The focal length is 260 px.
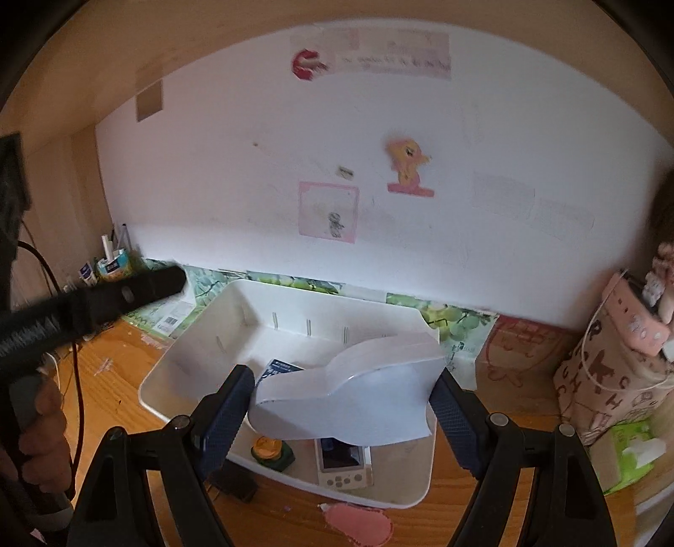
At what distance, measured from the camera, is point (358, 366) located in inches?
3.89

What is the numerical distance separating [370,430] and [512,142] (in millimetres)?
284

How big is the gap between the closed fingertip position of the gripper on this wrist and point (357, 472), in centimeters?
17.1

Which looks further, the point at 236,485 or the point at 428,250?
the point at 428,250

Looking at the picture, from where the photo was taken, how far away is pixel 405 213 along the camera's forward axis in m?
0.274

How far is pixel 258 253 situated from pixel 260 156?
0.143 m

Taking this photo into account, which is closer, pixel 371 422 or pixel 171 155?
pixel 371 422

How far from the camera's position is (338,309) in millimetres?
370

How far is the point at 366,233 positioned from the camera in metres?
0.302

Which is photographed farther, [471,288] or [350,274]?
[350,274]

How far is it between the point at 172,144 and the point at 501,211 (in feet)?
1.519

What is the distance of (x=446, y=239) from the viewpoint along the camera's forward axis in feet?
0.905

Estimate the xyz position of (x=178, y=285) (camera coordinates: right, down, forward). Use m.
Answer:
(-0.085, -0.006, 0.116)

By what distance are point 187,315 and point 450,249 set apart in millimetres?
478

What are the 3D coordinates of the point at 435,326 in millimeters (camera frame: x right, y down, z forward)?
(132, 40, 346)

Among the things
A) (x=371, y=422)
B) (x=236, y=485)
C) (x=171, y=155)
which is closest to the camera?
(x=371, y=422)

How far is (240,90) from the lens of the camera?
8.85 inches

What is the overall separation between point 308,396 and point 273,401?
0.048ft

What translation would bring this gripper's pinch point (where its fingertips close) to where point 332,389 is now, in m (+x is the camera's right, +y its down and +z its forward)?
(-0.005, -0.001, -0.033)

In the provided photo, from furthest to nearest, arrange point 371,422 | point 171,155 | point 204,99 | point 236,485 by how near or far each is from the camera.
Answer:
1. point 171,155
2. point 204,99
3. point 236,485
4. point 371,422

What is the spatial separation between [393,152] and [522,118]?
15.0cm

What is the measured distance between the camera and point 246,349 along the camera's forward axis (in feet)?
1.288

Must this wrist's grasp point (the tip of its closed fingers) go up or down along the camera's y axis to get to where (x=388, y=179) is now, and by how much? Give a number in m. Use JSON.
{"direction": "up", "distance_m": 0.164}

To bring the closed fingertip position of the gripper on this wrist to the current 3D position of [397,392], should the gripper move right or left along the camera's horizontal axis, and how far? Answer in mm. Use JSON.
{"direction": "right", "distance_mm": 21}

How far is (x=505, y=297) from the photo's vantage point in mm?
291

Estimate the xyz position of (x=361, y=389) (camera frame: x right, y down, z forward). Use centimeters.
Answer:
(0.8, 3.5, 9.6)

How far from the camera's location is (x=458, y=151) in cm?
21.5
